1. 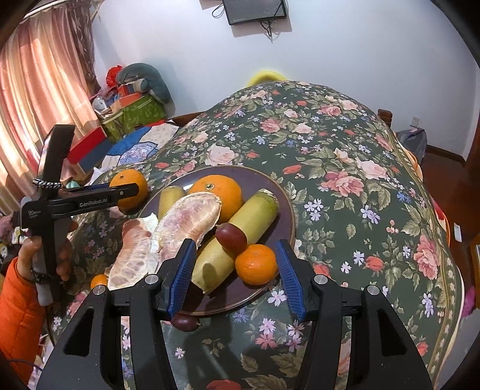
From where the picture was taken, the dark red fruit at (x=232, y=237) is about 136 mm away.
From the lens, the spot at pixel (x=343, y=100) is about 401 mm away.
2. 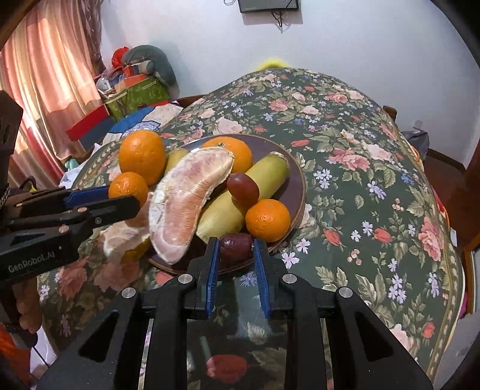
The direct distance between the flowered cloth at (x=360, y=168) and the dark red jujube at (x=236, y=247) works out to 189 mm.
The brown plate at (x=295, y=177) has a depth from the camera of 182 mm.
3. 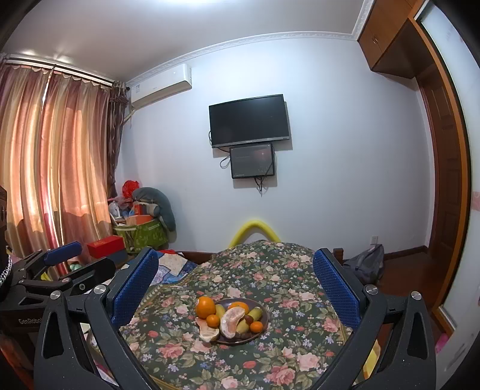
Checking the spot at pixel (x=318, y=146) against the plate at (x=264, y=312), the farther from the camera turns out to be the spot at pixel (x=318, y=146).
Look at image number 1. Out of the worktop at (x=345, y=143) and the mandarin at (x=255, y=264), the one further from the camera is the worktop.
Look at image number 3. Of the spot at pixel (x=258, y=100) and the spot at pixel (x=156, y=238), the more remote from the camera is the spot at pixel (x=156, y=238).
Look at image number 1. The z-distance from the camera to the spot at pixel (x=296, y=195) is 213 mm.
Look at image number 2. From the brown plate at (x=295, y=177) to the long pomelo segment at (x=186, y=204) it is 112 mm.
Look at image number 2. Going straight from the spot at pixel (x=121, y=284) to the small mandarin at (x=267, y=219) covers 144 mm.
